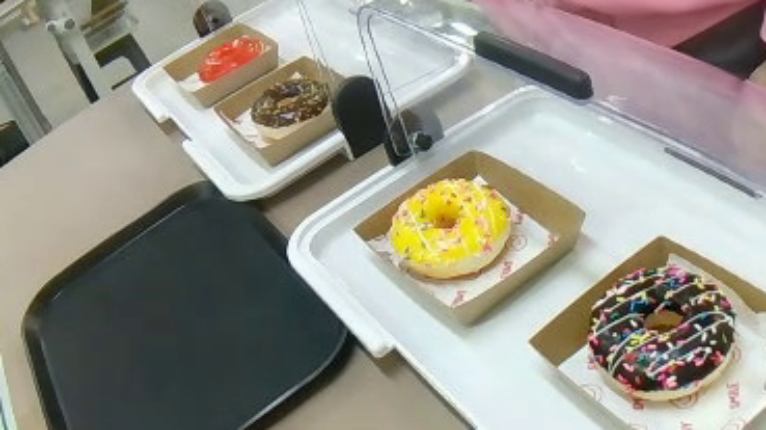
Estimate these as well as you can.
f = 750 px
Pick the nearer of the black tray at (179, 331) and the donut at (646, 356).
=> The donut.
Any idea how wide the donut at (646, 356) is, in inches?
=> 3.5 in.
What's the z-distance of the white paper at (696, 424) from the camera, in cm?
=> 43.2 cm.
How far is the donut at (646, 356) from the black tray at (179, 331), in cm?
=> 39.7 cm.
